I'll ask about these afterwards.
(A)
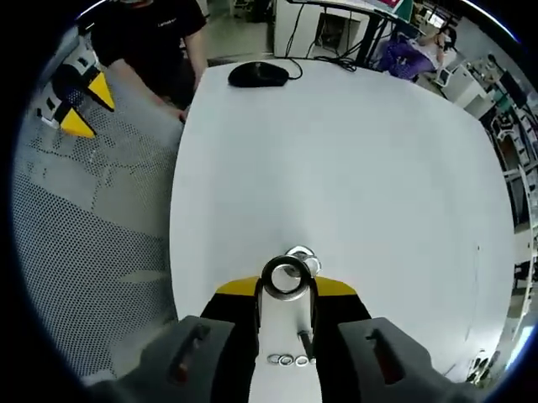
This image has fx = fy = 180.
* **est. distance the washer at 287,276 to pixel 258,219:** 8 centimeters
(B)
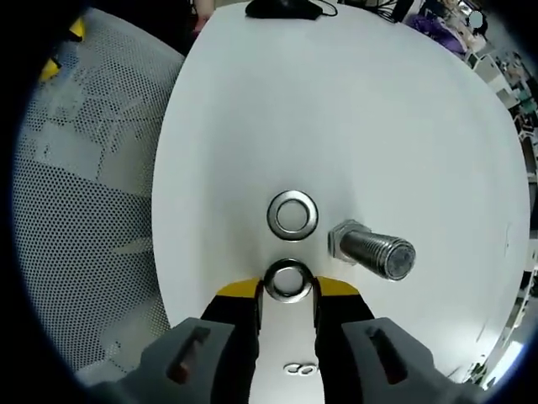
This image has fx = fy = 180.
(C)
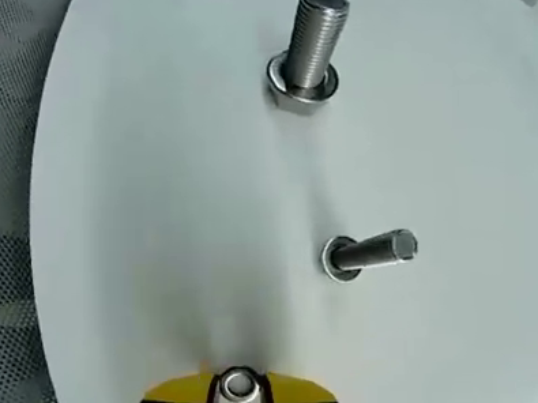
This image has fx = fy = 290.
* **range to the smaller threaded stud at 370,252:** 9 centimeters
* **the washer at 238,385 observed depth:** 11 centimeters
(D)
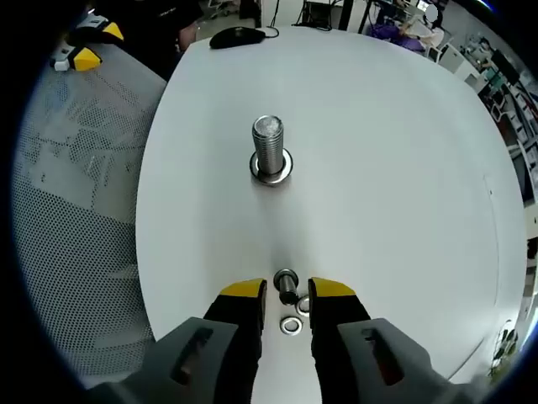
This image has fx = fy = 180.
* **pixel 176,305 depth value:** 13 centimeters
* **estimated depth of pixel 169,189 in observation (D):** 16 centimeters
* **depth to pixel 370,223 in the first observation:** 21 centimeters
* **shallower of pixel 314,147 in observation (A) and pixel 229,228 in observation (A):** pixel 229,228 in observation (A)
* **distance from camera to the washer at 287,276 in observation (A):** 19 centimeters
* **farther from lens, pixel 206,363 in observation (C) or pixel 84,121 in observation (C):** pixel 84,121 in observation (C)
